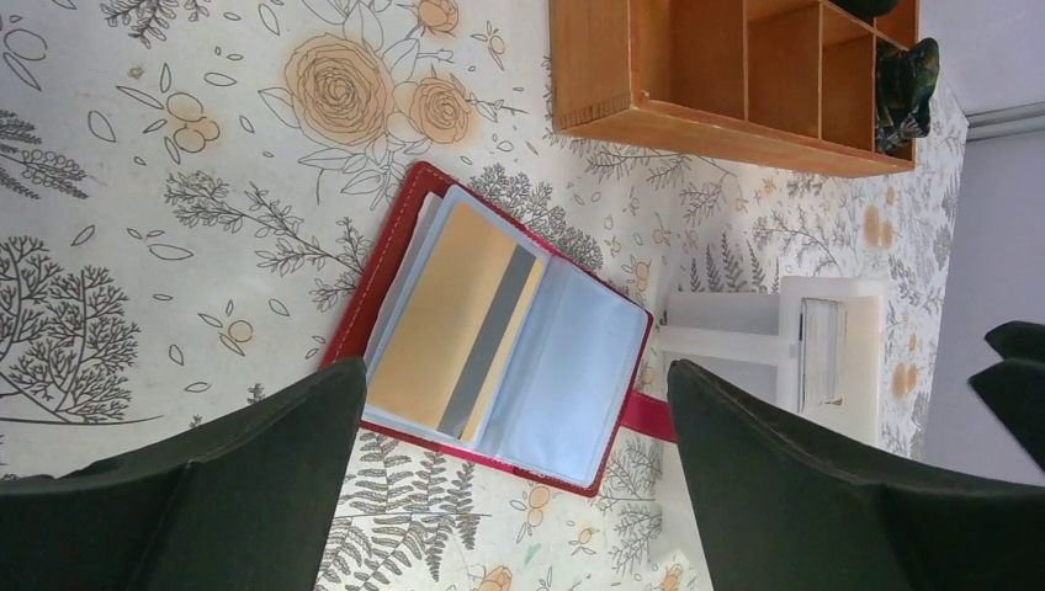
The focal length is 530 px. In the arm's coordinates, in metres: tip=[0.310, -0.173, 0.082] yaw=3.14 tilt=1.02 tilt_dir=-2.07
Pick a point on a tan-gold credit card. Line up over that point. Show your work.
Tan-gold credit card: at (438, 314)
Going straight down, the gripper lands at: (412, 347)
Error right in the image ≈ 0.011 m
Error up in the image ≈ 0.012 m
Image right, in the arm's axes = (cos(yaw), sin(yaw)) = (cos(3.14), sin(3.14)) = (-1.000, 0.002)
Image up, in the arm's axes = (-sin(yaw), cos(yaw)) = (-0.002, -1.000)
Move = error right × image right + error up × image up = 0.011 × (-1.000, 0.002) + 0.012 × (-0.002, -1.000) = (-0.011, -0.012) m
Goal = tip + move = (0.310, -0.173) + (-0.011, -0.012) = (0.299, -0.185) m
Length of the move = √((-0.011)² + (-0.012)²) = 0.016 m
Lined up before the move (within 0.02 m)? 0.016 < 0.02, so yes
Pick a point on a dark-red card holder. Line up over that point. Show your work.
Dark-red card holder: at (542, 351)
Going straight down, the gripper lands at: (412, 347)
Error right in the image ≈ 0.065 m
Error up in the image ≈ -0.007 m
Image right, in the arm's axes = (cos(yaw), sin(yaw)) = (cos(3.14), sin(3.14)) = (-1.000, 0.002)
Image up, in the arm's axes = (-sin(yaw), cos(yaw)) = (-0.002, -1.000)
Move = error right × image right + error up × image up = 0.065 × (-1.000, 0.002) + (-0.007) × (-0.002, -1.000) = (-0.065, 0.007) m
Goal = tip + move = (0.310, -0.173) + (-0.065, 0.007) = (0.245, -0.166) m
Length of the move = √((-0.065)² + 0.007²) = 0.065 m
Lined up before the move (within 0.02 m)? 0.065 ≥ 0.02, so no
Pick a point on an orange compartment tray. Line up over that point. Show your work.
Orange compartment tray: at (727, 123)
Going straight down, the gripper lands at: (412, 347)
Error right in the image ≈ 0.147 m
Error up in the image ≈ 0.102 m
Image right, in the arm's axes = (cos(yaw), sin(yaw)) = (cos(3.14), sin(3.14)) = (-1.000, 0.002)
Image up, in the arm's axes = (-sin(yaw), cos(yaw)) = (-0.002, -1.000)
Move = error right × image right + error up × image up = 0.147 × (-1.000, 0.002) + 0.102 × (-0.002, -1.000) = (-0.147, -0.102) m
Goal = tip + move = (0.310, -0.173) + (-0.147, -0.102) = (0.163, -0.275) m
Length of the move = √((-0.147)² + (-0.102)²) = 0.179 m
Lined up before the move (within 0.02 m)? 0.179 ≥ 0.02, so no
